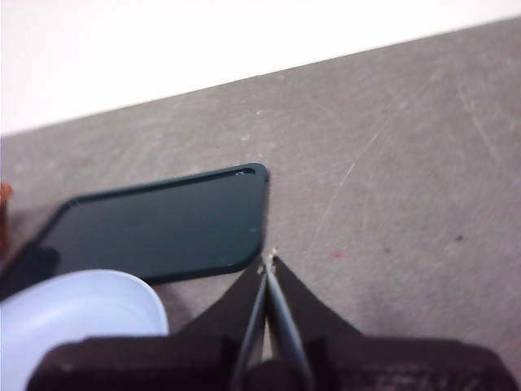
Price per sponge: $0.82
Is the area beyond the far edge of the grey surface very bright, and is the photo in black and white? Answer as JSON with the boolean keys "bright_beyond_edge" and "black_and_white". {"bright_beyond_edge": true, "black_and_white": false}
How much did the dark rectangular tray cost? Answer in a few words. Can't tell from the photo.
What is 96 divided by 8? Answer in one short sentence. 96 divided by 8 is 12.
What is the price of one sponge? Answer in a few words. $0.82
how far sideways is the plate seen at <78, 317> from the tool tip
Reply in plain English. Looks like 0.15 metres left.
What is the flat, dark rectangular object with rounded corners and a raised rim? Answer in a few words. A tray
